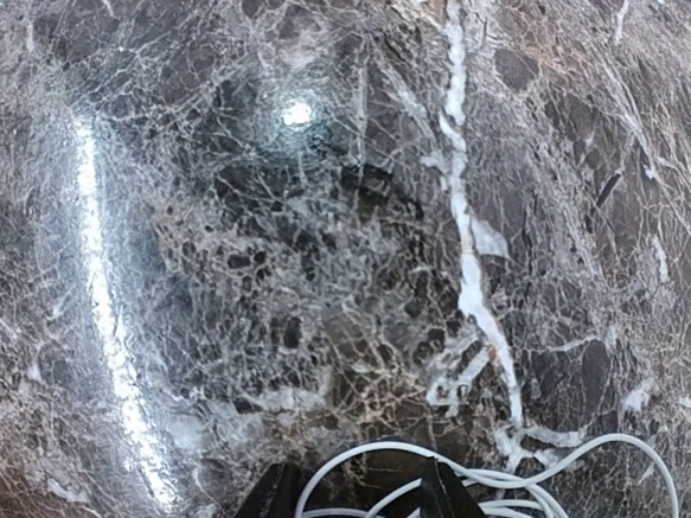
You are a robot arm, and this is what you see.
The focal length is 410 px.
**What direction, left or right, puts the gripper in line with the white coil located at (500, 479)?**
Right

